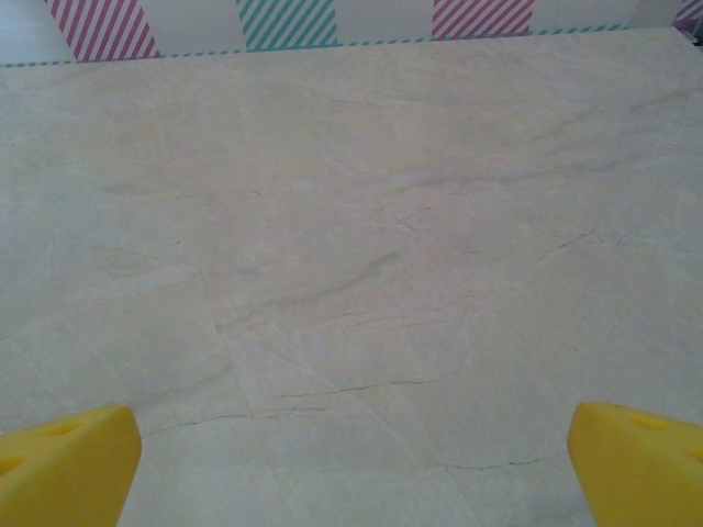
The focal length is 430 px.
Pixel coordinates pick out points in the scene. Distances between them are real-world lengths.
| the point at (676, 299) to the point at (546, 45) dist | 256 mm. |
| the point at (676, 299) depth | 189 mm. |
| more distant: the point at (74, 220) or the point at (96, 69) | The point at (96, 69). |
| the point at (603, 199) z-depth | 232 mm. |
| larger camera distance the point at (546, 45) or the point at (204, 136) | The point at (546, 45). |
| distance from camera to the point at (22, 266) | 233 mm. |
